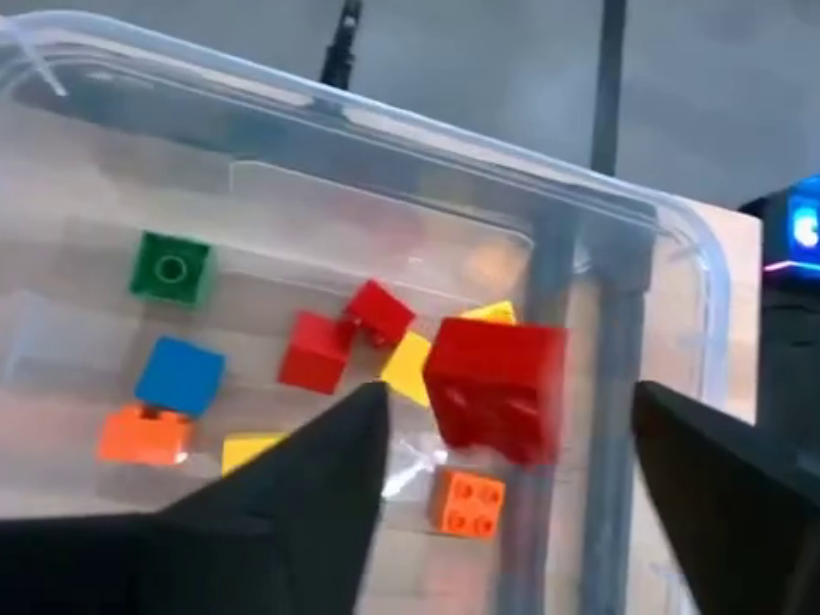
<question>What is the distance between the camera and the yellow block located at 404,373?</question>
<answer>It's about 29 centimeters away.</answer>
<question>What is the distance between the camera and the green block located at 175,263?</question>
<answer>It's about 27 centimeters away.</answer>
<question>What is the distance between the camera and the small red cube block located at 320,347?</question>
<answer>It's about 29 centimeters away.</answer>
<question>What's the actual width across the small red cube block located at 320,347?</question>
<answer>That'd be about 3 centimeters.</answer>
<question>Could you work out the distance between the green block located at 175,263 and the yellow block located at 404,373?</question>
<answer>Looks like 13 centimeters.</answer>
